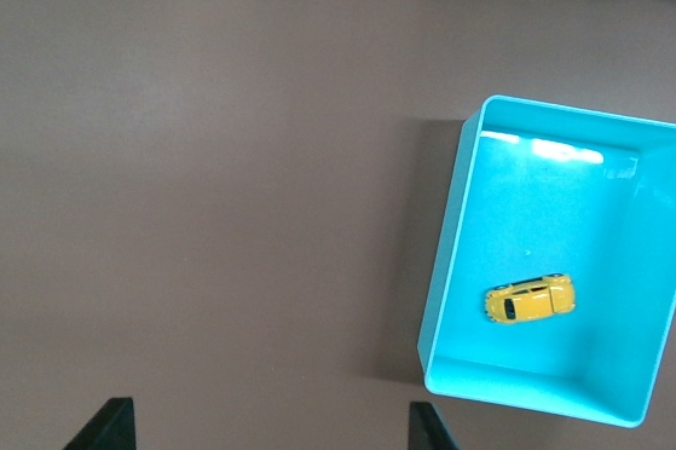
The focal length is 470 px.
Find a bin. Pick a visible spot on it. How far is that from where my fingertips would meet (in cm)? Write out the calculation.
Where the fingertips would meet: pixel (275, 411), depth: about 16.4 cm
Bin: pixel (445, 276), depth: about 49.7 cm
Ahead = object depth - fingertip depth = 49.7 - 16.4 = 33.3 cm
Right of the fingertips: about 15.9 cm
Down from the fingertips: about -2.3 cm
Distance = sqrt(ahead^2 + right^2 + down^2) = sqrt(33.3^2 + 15.9^2 + (-2.3)^2) = 37.0 cm
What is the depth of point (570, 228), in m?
0.578
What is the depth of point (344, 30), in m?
0.565
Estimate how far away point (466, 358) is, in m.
0.604
